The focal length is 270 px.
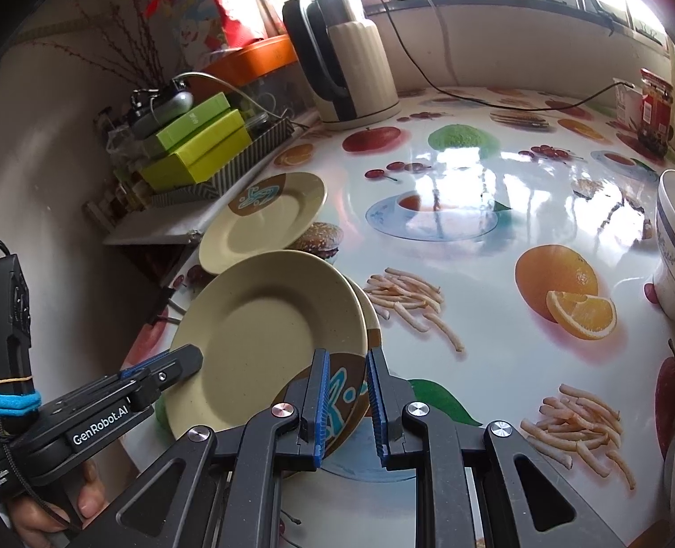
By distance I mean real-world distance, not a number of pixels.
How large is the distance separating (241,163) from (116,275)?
750 millimetres

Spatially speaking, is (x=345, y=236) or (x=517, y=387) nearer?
(x=517, y=387)

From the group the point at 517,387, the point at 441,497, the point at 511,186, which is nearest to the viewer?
the point at 441,497

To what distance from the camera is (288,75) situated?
518 millimetres

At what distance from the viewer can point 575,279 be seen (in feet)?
0.423

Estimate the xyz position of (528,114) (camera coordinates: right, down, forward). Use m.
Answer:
(0.291, -0.251, 0.290)

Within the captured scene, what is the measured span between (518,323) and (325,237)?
0.165m

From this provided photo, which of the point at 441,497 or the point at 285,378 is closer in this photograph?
the point at 441,497

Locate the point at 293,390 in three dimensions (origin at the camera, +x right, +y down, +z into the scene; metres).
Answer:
(-0.016, 0.041, 0.089)

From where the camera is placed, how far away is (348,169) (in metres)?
0.300

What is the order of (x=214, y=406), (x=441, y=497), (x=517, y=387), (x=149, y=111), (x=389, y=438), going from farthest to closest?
1. (x=149, y=111)
2. (x=214, y=406)
3. (x=517, y=387)
4. (x=389, y=438)
5. (x=441, y=497)

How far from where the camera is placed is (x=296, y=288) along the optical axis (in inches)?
6.52

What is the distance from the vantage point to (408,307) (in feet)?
0.537

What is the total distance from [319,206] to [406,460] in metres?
0.209

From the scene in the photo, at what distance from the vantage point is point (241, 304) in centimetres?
18.1

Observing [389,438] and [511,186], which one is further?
[511,186]

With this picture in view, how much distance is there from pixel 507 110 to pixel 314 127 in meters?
0.344

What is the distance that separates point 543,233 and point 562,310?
0.066 m

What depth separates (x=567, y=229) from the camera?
153 mm

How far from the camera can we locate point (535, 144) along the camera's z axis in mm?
233

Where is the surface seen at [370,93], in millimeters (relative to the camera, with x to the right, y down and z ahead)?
(49, -278, 352)

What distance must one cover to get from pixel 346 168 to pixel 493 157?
16.7cm

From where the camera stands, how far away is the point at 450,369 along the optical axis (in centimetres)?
13.0
